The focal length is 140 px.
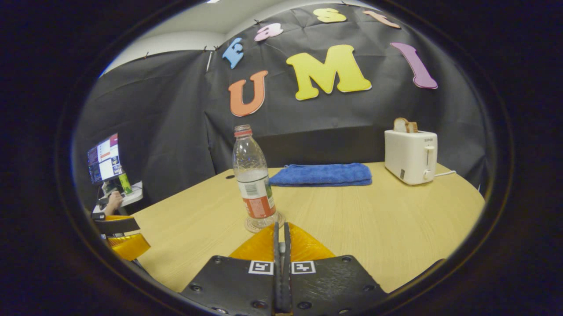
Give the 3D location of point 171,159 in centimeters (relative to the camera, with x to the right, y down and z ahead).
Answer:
(-80.7, -1.5, 77.6)

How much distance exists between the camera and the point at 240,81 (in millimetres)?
793

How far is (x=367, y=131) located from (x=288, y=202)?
0.448 m

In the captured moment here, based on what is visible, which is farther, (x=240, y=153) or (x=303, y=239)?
(x=240, y=153)

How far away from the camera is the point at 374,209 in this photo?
24.9 centimetres

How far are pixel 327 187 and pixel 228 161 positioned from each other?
0.744 meters

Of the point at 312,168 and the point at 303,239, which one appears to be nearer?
the point at 303,239

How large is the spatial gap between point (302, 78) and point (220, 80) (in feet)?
2.427

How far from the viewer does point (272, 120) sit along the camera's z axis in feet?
2.355

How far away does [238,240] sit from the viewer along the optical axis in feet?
0.736

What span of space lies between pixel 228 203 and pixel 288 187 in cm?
20.8

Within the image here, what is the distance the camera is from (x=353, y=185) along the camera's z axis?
0.393 m

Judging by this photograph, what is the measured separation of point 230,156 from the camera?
3.040ft

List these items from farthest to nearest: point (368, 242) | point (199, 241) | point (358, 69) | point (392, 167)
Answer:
point (358, 69), point (392, 167), point (199, 241), point (368, 242)

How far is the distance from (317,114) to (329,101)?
90 millimetres

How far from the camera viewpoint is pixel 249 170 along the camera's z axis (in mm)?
229

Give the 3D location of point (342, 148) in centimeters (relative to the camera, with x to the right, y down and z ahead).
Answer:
(26.0, -6.8, 57.6)

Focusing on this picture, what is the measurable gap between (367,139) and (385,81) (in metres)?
0.312

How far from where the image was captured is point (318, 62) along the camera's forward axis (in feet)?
1.685

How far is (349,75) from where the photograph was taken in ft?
1.517

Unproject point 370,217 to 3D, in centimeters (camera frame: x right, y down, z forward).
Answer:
(17.8, 13.1, 22.7)

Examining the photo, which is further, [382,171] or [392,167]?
[382,171]

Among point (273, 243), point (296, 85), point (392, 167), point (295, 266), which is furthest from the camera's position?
point (296, 85)
